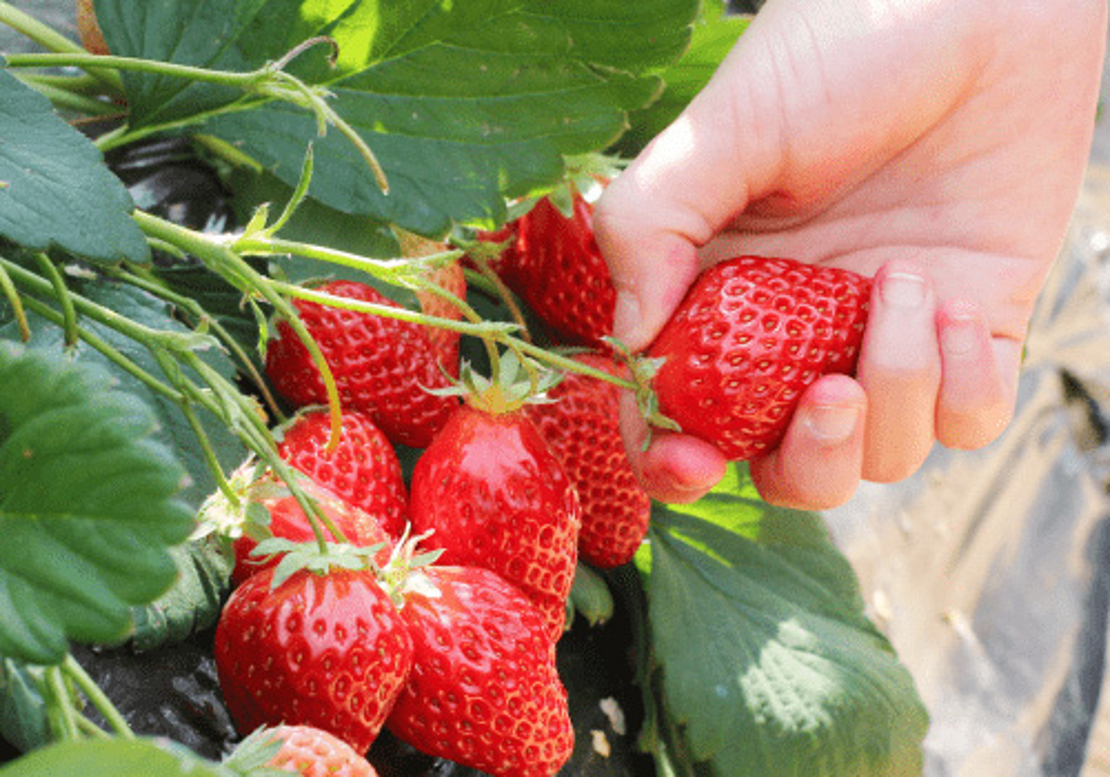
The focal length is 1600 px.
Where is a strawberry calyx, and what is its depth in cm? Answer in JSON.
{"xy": [316, 558], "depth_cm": 28.1}
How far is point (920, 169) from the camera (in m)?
0.389
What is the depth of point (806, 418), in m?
0.307
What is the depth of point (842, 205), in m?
0.389
